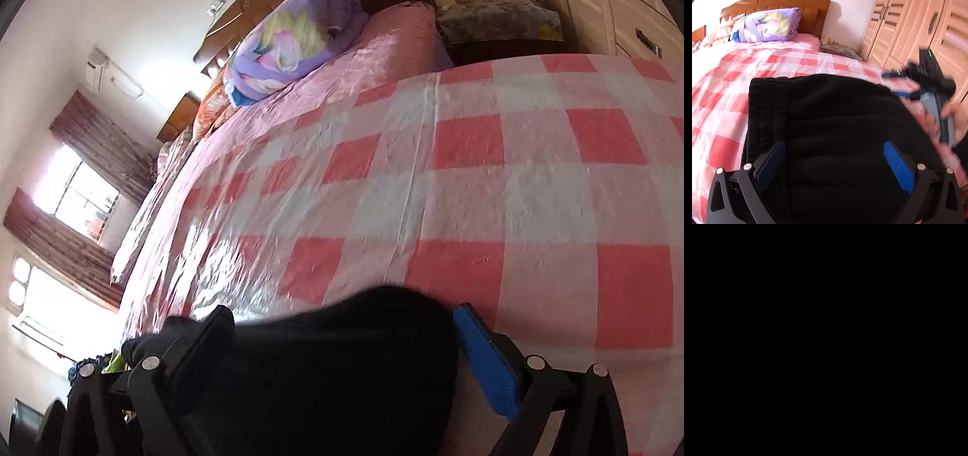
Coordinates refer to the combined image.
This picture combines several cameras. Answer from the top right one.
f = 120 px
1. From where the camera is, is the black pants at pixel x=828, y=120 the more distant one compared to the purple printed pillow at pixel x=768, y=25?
No.
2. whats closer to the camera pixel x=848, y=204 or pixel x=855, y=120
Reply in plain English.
From the camera's viewpoint, the closer of pixel x=848, y=204 and pixel x=855, y=120 is pixel x=848, y=204.
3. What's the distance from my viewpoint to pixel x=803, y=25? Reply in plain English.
Pixel x=803, y=25 is at a depth of 1220mm.
